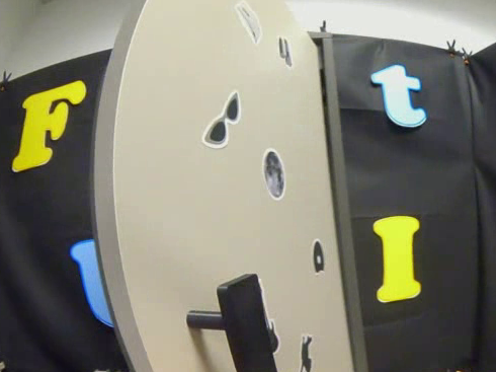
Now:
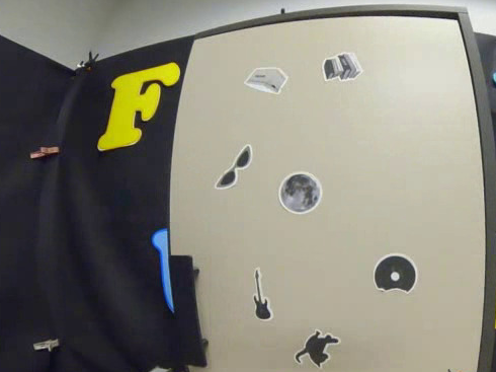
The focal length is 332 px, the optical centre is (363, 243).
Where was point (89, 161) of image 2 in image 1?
[6, 183]
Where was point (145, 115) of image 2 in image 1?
[54, 133]
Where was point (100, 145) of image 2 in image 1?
[15, 166]
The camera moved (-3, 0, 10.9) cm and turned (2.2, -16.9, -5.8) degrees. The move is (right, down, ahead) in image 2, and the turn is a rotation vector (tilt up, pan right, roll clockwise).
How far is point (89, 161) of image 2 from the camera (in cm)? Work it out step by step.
Same point in image 1: (6, 183)
Lens distortion: too large to triangulate
Estimated depth ≈ 72.8 cm
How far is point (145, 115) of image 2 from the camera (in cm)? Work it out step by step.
Same point in image 1: (54, 133)
Lens distortion: too large to triangulate
Estimated depth ≈ 76.0 cm
